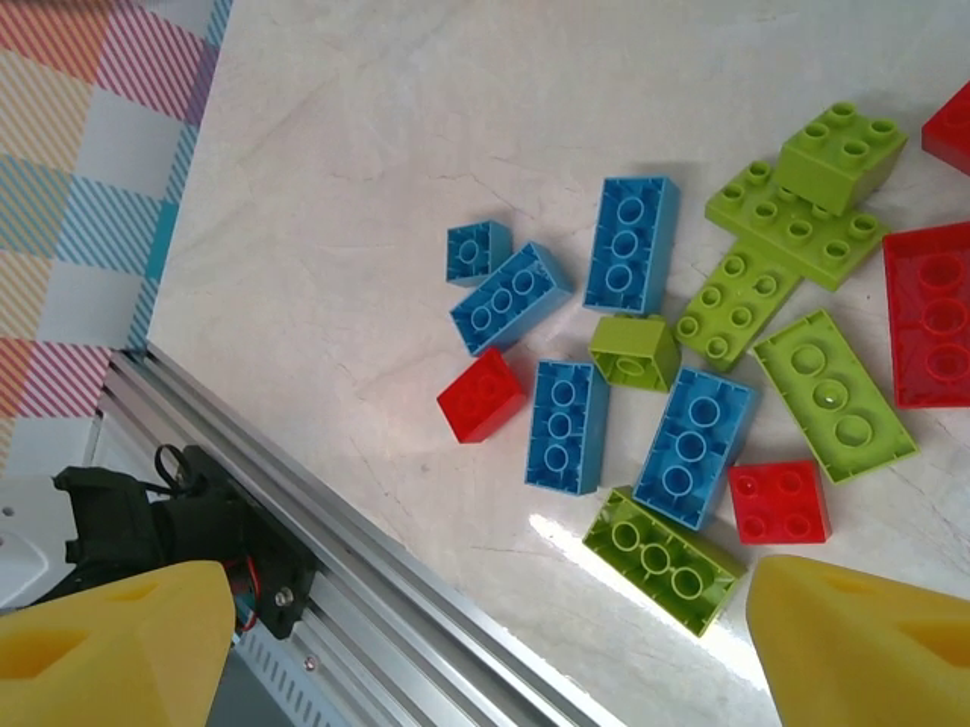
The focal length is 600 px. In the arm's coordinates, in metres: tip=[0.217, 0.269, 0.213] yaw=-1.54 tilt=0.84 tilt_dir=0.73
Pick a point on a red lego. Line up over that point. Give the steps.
Red lego: at (779, 500)
Going straight down, the gripper lands at: (749, 503)
Offset right in the picture ≈ 0.011 m
Offset up in the picture ≈ 0.001 m
Picture right, in the arm's axes = (cos(yaw), sin(yaw)) = (cos(-1.54), sin(-1.54)) = (0.031, -1.000)
Picture up, in the arm's axes = (-sin(yaw), cos(yaw)) = (1.000, 0.031)
Move = offset right × picture right + offset up × picture up = 0.011 × (0.031, -1.000) + 0.001 × (1.000, 0.031) = (0.001, -0.011) m
Target = tip + move = (0.217, 0.269) + (0.001, -0.011) = (0.218, 0.258) m
Distance to move = √(0.001² + (-0.011)²) = 0.011 m
Lined up to begin with (within 0.02 m)? 0.011 < 0.02, so yes
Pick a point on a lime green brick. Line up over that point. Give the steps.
Lime green brick: at (678, 568)
Going straight down, the gripper lands at: (749, 503)
Offset right in the picture ≈ -0.030 m
Offset up in the picture ≈ -0.029 m
Picture right, in the arm's axes = (cos(yaw), sin(yaw)) = (cos(-1.54), sin(-1.54)) = (0.031, -1.000)
Picture up, in the arm's axes = (-sin(yaw), cos(yaw)) = (1.000, 0.031)
Move = offset right × picture right + offset up × picture up = -0.030 × (0.031, -1.000) + (-0.029) × (1.000, 0.031) = (-0.030, 0.029) m
Target = tip + move = (0.217, 0.269) + (-0.030, 0.029) = (0.187, 0.298) m
Distance to move = √((-0.030)² + 0.029²) = 0.042 m
Lined up to begin with (within 0.02 m)? 0.042 ≥ 0.02, so no
